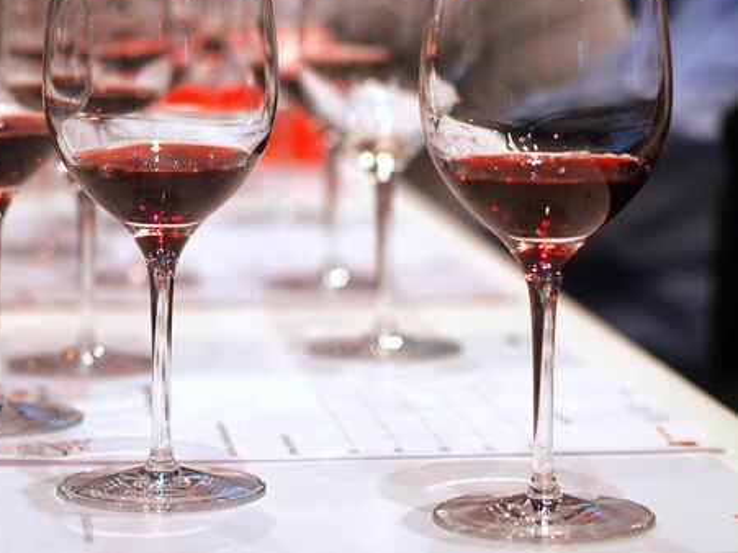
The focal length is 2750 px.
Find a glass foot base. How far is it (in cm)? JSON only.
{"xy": [542, 519], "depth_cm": 94.3}
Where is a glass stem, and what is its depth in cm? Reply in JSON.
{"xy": [542, 365], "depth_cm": 94.5}
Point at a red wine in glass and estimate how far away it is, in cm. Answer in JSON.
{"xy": [545, 192], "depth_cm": 94.3}
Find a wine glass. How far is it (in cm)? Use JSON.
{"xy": [544, 120], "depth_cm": 94.4}
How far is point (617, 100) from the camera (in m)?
0.935
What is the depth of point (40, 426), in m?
1.102
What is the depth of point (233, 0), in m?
0.970
